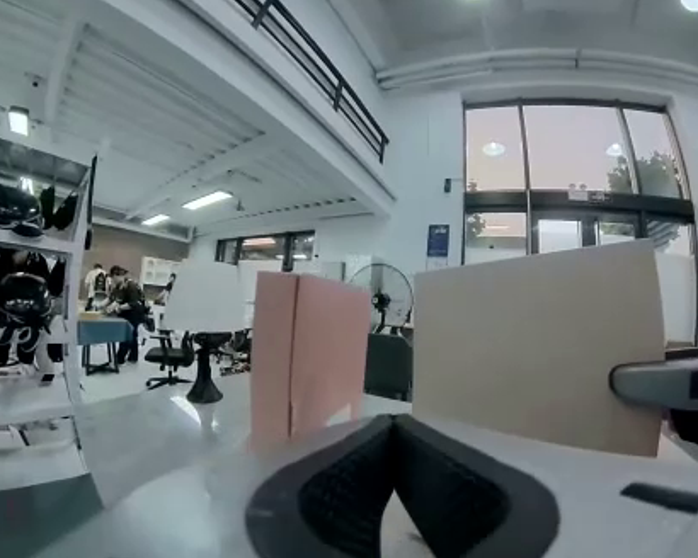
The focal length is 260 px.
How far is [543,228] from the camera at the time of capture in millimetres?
2974

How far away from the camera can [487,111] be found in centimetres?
351.6

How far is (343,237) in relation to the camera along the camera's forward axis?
4255mm

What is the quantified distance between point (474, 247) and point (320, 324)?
3633 mm

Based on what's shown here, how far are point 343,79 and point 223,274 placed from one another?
3329 millimetres

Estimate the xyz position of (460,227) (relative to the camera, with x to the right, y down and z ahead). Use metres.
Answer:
(1.536, -0.739, 3.335)

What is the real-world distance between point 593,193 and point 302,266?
14.714ft

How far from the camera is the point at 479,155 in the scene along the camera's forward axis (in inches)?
138.18

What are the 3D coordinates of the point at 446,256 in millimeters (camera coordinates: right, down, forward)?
(1341, -327, 3372)

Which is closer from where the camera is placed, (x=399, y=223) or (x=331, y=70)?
(x=331, y=70)

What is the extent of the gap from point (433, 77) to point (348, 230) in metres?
2.93

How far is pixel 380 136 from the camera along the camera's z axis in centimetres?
390.5

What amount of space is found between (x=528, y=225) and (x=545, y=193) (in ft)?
1.84

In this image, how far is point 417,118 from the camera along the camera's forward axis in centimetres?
386.8

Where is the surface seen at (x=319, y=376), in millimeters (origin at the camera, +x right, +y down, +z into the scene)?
(-39, 121, 308)

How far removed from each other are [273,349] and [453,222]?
3.59 meters

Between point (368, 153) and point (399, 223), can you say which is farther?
point (399, 223)

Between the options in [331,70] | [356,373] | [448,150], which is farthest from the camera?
[448,150]

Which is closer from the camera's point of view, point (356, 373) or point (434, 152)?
point (356, 373)

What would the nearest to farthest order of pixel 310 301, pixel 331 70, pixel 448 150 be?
pixel 310 301, pixel 331 70, pixel 448 150

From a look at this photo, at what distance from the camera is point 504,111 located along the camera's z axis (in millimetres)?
3371

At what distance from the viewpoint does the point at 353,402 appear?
41.3 cm

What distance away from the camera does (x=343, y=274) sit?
3761 millimetres
